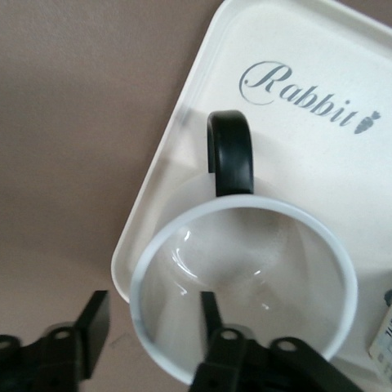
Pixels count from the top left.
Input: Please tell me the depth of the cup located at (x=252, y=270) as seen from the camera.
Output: ~0.221 metres
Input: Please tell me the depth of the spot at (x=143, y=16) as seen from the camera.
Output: ~0.183 metres
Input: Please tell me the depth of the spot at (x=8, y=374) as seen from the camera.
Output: ~0.099 metres
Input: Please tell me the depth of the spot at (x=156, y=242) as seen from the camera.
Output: ~0.122 metres
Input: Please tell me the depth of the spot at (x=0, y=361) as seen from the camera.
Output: ~0.097 metres
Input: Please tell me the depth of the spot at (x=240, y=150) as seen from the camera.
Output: ~0.128 metres
